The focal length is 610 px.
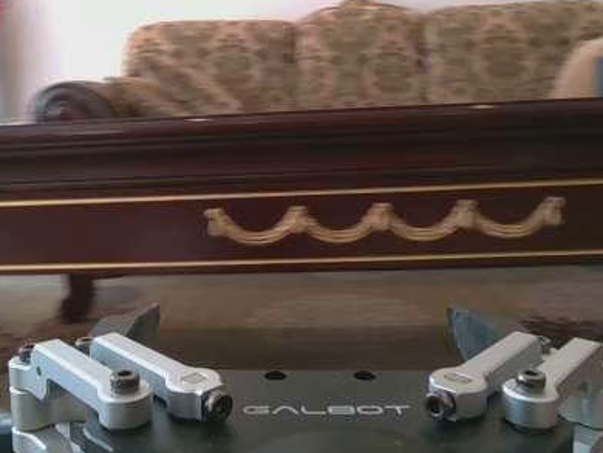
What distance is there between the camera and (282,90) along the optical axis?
2.490 m

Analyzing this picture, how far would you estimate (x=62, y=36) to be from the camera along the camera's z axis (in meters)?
2.813

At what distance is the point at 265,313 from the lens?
160.8 cm

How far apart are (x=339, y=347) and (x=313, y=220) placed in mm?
618

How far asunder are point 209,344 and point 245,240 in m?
0.654

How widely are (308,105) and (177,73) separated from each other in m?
0.605

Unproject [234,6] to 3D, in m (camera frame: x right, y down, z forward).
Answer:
(-0.316, -1.030, 2.755)

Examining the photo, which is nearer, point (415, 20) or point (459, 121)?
point (459, 121)

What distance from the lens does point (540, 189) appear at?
779 millimetres

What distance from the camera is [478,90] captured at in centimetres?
241.2

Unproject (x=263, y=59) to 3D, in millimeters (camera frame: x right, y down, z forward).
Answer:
(-160, -700, 2487)

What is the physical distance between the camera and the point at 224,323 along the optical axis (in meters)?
1.535

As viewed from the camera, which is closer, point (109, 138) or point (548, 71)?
point (109, 138)

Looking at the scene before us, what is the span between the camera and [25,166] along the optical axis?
31.51 inches

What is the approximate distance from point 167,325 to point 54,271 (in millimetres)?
723

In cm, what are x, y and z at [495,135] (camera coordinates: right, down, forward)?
(24.1, -11.4, 75.7)

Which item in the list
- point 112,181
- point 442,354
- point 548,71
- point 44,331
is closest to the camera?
point 112,181

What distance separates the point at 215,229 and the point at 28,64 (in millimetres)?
2500

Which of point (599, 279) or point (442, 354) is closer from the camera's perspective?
point (442, 354)

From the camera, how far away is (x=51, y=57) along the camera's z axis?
283.4 centimetres

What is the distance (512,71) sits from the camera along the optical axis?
7.864 feet

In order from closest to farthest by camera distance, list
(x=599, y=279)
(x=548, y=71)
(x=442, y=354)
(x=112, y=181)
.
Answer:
(x=112, y=181) → (x=442, y=354) → (x=599, y=279) → (x=548, y=71)

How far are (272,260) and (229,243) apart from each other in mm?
62
